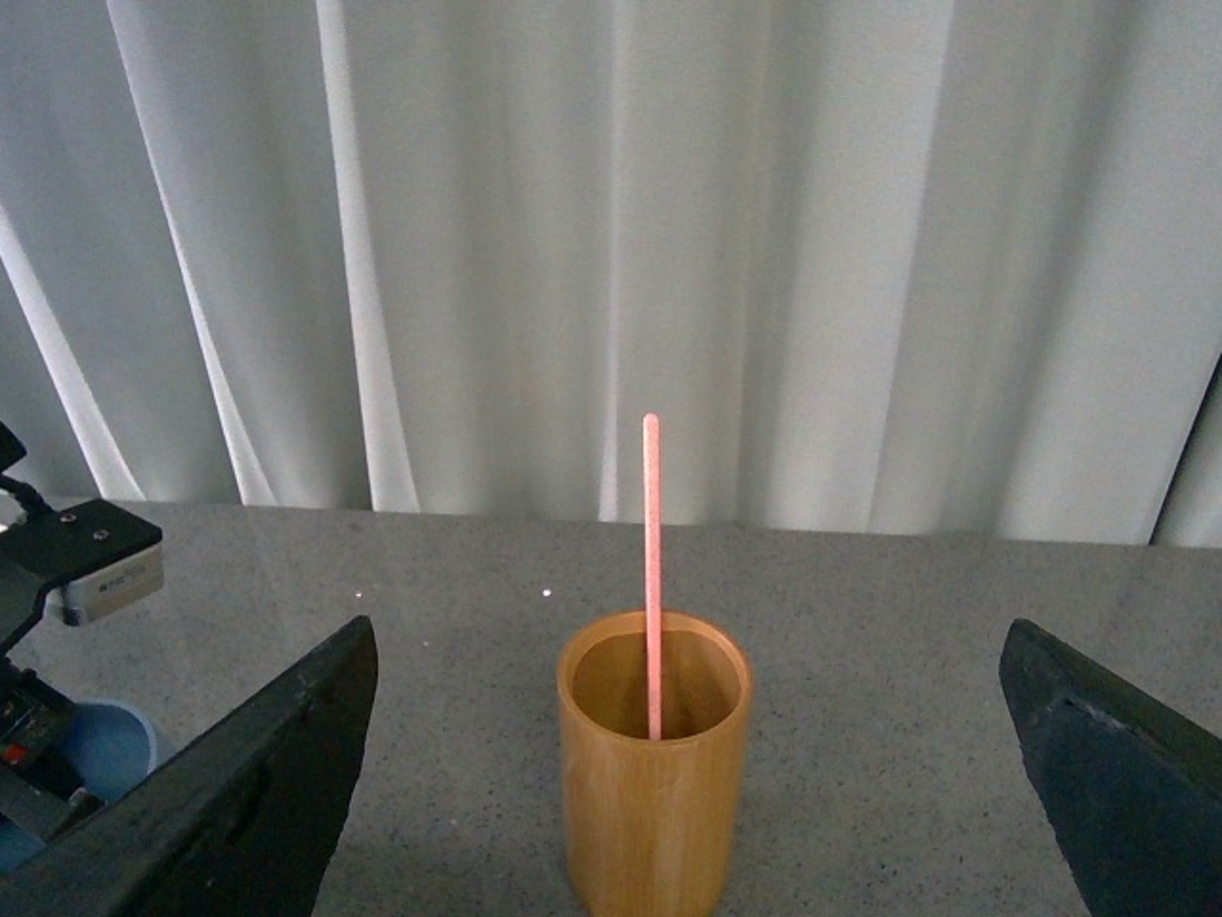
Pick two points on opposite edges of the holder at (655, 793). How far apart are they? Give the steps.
Real span ≈ 7.3 cm
Edges: (564, 764), (741, 764)
Span in the image = 741 - 564 = 177 px
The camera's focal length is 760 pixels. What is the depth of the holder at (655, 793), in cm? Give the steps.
Distance from the camera = focal length × real span / span in the image = 760 × 7.3 / 177 = 31.3 cm
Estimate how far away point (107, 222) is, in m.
0.570
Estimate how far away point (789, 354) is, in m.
0.568
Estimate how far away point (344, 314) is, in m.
0.609
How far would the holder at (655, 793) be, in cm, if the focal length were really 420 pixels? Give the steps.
Distance from the camera = focal length × real span / span in the image = 420 × 7.3 / 177 = 17.3 cm
